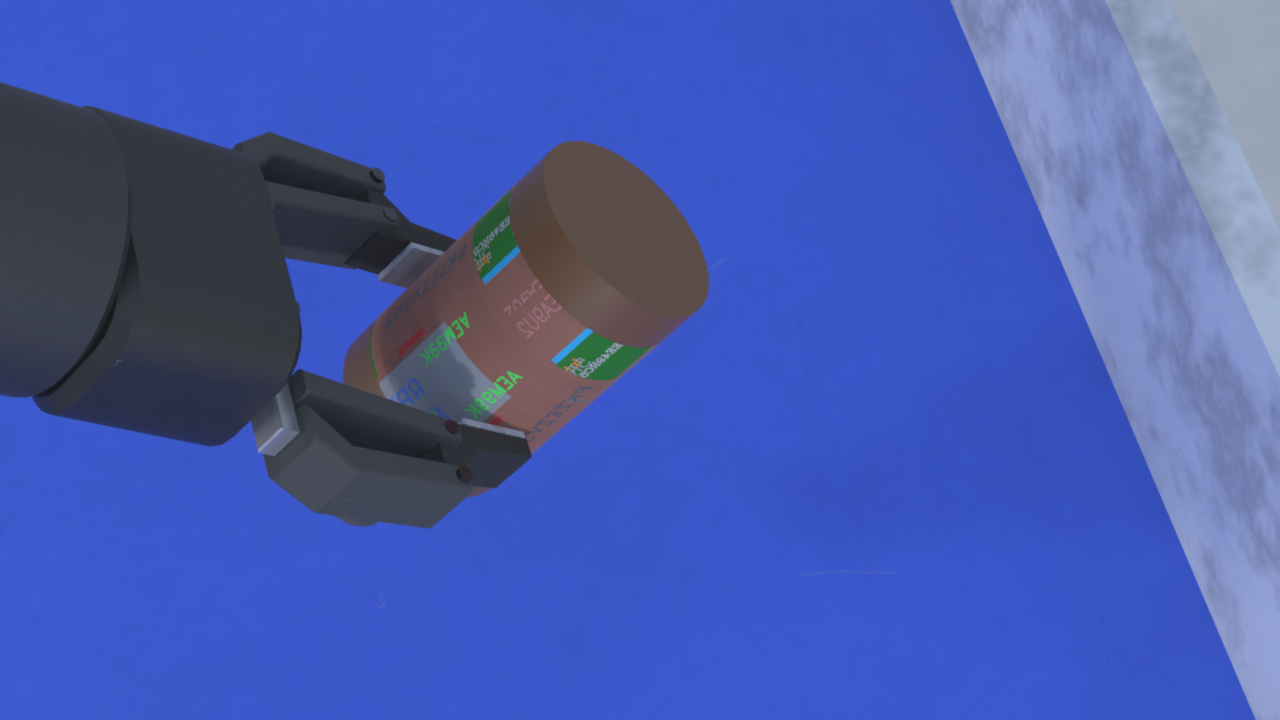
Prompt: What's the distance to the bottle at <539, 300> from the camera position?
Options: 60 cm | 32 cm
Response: 60 cm

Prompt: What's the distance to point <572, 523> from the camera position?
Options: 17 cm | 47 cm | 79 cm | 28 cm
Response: 79 cm

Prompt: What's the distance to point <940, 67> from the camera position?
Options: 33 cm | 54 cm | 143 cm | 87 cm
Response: 87 cm

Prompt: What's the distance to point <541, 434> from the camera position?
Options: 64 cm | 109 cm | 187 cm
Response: 64 cm

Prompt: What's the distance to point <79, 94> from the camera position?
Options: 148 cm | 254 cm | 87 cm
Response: 87 cm

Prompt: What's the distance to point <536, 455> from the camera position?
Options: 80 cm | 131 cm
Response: 80 cm

